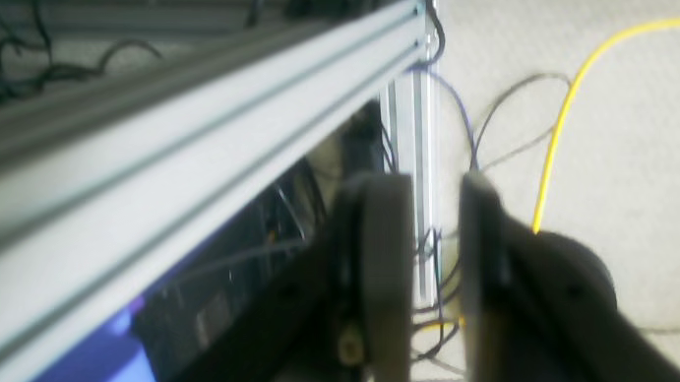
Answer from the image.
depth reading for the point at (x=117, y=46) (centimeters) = 69
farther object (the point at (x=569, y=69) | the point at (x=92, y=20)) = point at (x=92, y=20)
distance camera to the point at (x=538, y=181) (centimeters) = 60
